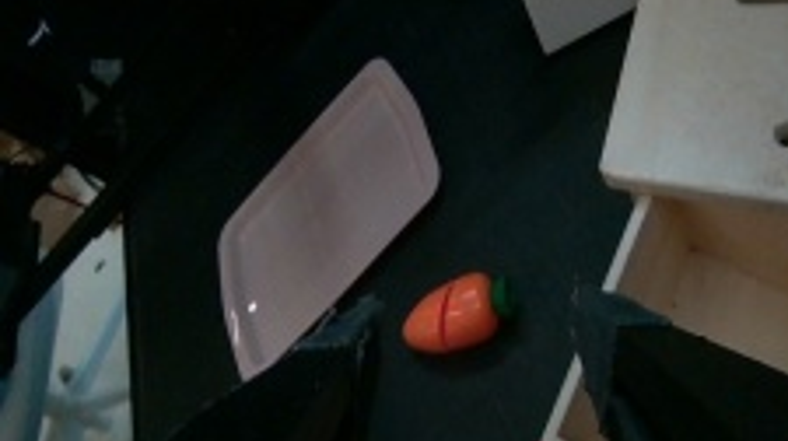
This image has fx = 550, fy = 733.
Q1. To approach the wooden box at (779, 50), should a gripper at the image's centre head right or left in the picture?
[a] right
[b] left
A1. [a] right

Q2. In a per-half count of items, which half's total, right or left, does the wooden box at (779, 50) add to?
[a] left
[b] right
A2. [b] right

